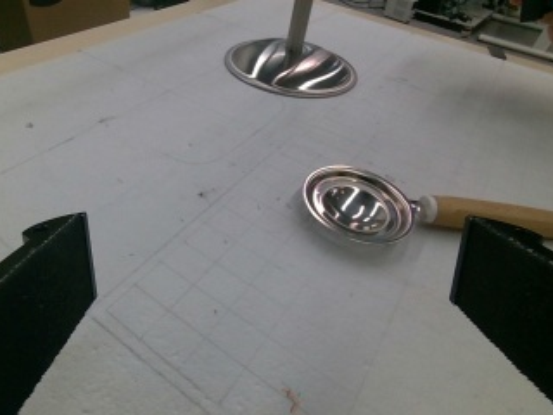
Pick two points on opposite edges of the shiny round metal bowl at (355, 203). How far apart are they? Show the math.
Real size ≈ 7.4 cm
Opposite edges: (302, 187), (412, 223)
Size in the image = √((412 − 302)² + (223 − 187)²) = 116 px
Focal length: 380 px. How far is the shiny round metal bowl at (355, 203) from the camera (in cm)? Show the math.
Distance from the camera = focal length × real size / size in the image = 380 × 7.4 / 116 = 24.2 cm
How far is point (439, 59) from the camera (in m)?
0.49
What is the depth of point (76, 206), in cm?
23.2
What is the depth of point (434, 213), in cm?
24.5
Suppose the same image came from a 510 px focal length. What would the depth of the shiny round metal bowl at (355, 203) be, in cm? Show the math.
Distance from the camera = focal length × real size / size in the image = 510 × 7.4 / 116 = 32.5 cm
